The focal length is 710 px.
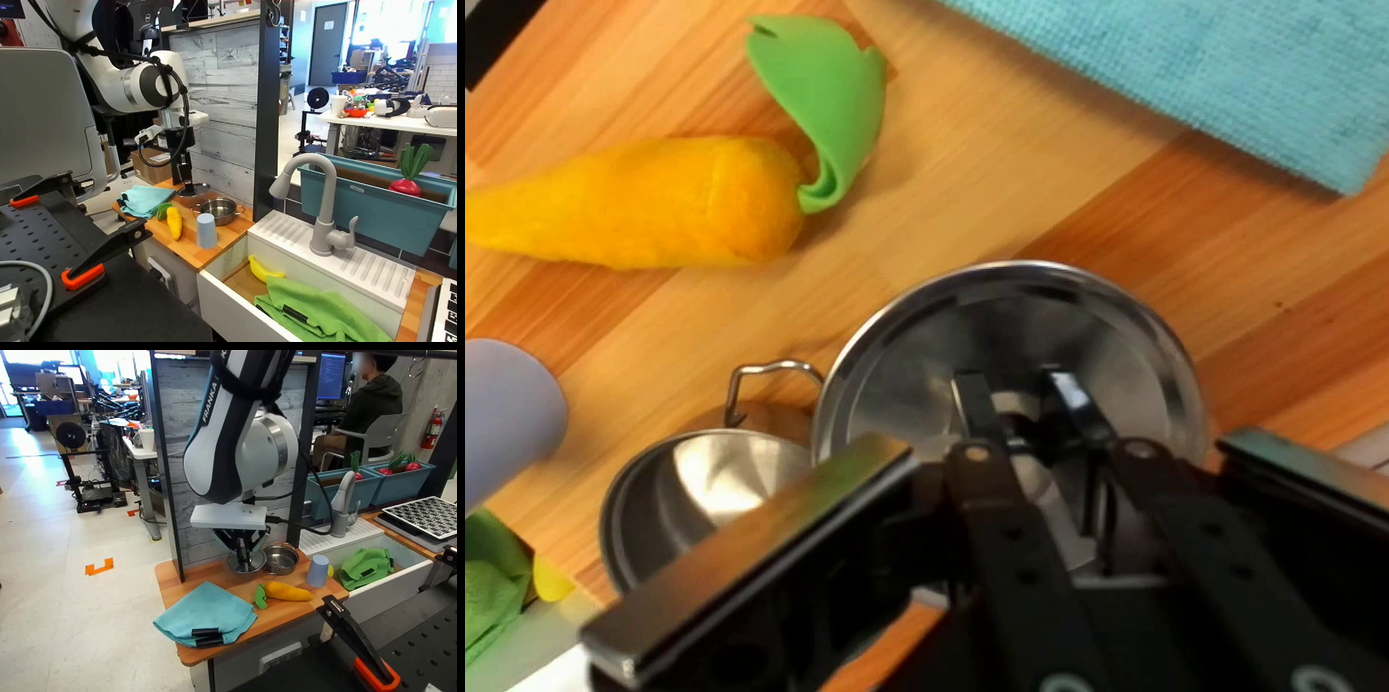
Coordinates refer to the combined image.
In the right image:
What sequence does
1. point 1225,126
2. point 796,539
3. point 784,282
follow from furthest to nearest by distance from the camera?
point 784,282 → point 1225,126 → point 796,539

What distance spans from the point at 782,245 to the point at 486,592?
0.32 metres

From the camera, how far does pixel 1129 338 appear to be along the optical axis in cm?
17.3

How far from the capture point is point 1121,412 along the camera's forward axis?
0.18 meters

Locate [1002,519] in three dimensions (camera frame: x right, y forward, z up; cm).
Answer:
(1.1, 10.0, -2.5)

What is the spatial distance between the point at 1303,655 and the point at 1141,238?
0.481ft

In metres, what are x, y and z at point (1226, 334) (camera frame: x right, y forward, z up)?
(0.088, 0.212, 0.003)

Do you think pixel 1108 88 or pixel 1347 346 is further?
pixel 1347 346

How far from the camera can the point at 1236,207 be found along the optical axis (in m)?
0.20

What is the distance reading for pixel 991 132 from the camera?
0.645 feet

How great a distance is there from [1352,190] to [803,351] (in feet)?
0.53

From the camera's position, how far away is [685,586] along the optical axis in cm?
9.1

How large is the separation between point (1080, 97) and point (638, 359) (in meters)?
0.16

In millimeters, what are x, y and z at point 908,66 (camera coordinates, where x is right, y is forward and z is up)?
(-5, 192, 76)

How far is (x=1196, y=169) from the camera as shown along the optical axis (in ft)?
0.64

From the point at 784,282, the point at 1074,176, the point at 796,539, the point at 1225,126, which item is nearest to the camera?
the point at 796,539

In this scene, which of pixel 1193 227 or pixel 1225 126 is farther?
pixel 1193 227

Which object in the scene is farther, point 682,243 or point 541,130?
point 541,130

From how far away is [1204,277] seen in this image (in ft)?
0.68

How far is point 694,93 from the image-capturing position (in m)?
0.20

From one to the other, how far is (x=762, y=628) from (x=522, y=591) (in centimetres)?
38.7

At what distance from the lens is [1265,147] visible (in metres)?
0.18
